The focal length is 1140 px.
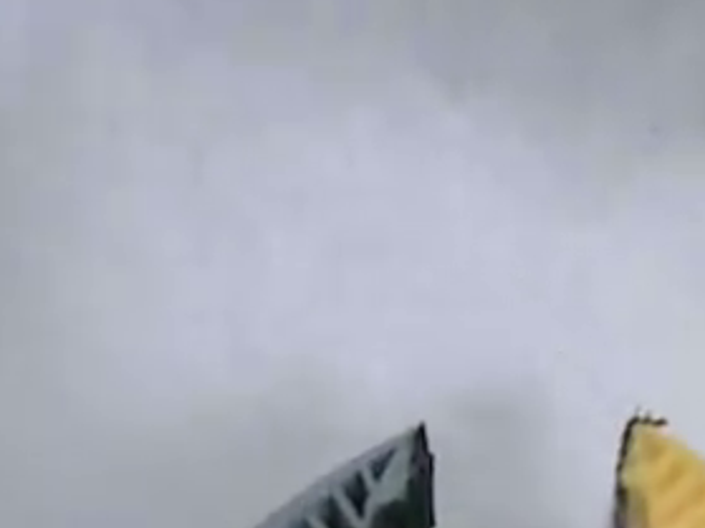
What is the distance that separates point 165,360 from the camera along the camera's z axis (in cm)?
16.0

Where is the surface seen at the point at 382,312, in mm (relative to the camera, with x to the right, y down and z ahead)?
(4, 6, 153)

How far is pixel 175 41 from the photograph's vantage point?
17.0 centimetres

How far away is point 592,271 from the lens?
14.6 cm

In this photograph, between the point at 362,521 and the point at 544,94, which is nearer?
the point at 362,521

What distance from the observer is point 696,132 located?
0.146 m

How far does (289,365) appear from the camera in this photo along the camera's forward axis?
0.155 m

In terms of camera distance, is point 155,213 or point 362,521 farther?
point 155,213

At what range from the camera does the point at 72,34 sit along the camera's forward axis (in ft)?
0.576

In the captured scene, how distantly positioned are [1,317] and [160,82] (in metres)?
0.040

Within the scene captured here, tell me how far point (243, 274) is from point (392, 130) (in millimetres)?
28

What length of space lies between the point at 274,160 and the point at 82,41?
3.6 centimetres

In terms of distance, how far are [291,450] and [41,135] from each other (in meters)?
0.060

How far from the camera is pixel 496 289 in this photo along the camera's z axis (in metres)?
0.149

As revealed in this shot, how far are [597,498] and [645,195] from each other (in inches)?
1.57

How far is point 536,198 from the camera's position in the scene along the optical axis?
0.150 metres

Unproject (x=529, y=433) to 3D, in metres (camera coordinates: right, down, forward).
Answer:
(0.022, 0.022, 0.144)

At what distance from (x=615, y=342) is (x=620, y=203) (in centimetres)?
1.9

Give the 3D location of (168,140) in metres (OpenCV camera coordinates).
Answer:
(-0.026, -0.018, 0.167)

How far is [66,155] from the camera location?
17.1 cm

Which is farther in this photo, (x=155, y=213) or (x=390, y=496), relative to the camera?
(x=155, y=213)
